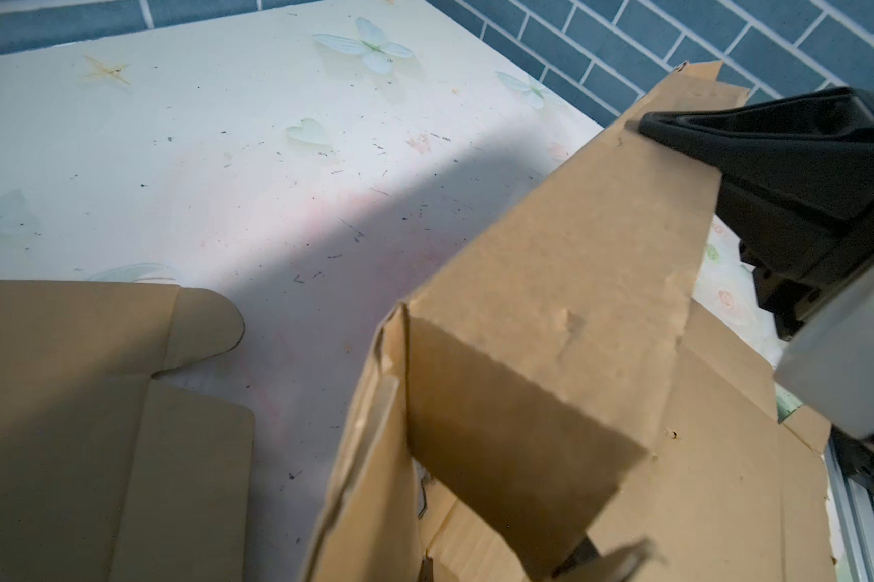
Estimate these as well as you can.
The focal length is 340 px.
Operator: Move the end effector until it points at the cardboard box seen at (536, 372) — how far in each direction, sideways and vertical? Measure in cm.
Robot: 1.2 centimetres to the right, then 5.2 centimetres up
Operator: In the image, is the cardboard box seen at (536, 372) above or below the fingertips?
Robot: above
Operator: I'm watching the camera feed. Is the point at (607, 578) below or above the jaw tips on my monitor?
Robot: below
